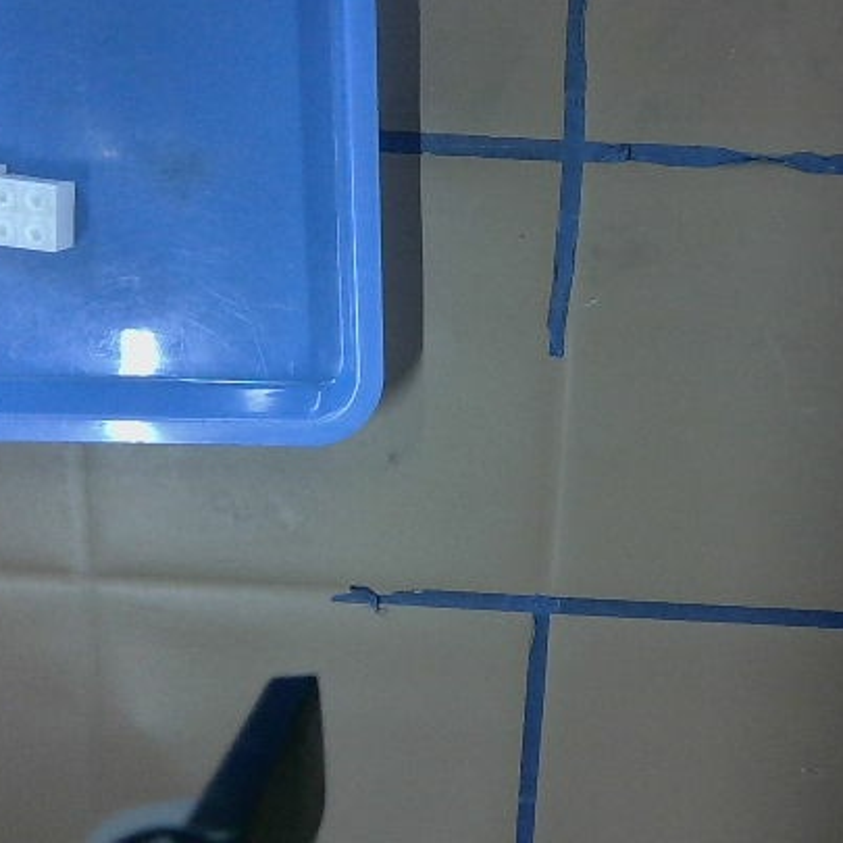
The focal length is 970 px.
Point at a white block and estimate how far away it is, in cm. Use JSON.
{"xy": [28, 207], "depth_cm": 45.0}
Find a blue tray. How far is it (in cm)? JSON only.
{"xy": [140, 26], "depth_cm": 44.9}
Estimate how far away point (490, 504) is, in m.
0.505
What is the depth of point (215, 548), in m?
0.514
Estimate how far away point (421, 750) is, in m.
0.541
